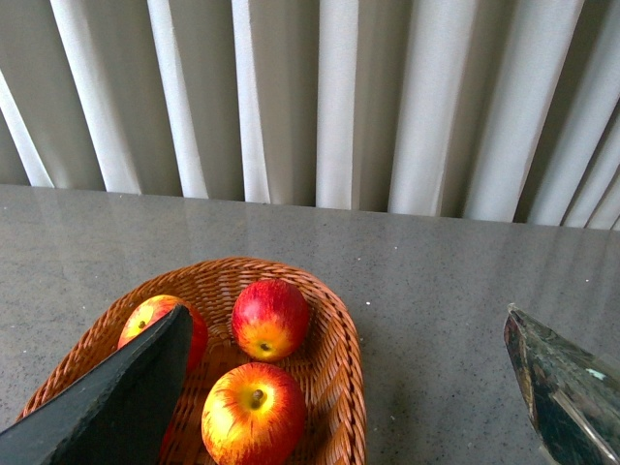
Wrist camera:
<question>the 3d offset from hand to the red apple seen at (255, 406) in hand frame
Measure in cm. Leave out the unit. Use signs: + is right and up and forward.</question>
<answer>-4.5, -15.7, +8.9</answer>
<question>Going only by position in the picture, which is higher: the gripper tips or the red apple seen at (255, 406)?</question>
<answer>the gripper tips</answer>
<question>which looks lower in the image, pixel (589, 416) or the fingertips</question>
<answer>pixel (589, 416)</answer>
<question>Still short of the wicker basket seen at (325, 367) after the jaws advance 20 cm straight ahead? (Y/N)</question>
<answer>N</answer>
